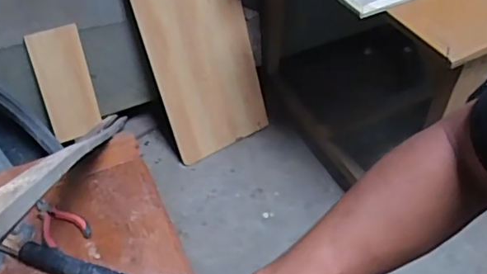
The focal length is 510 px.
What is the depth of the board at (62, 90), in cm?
162.2
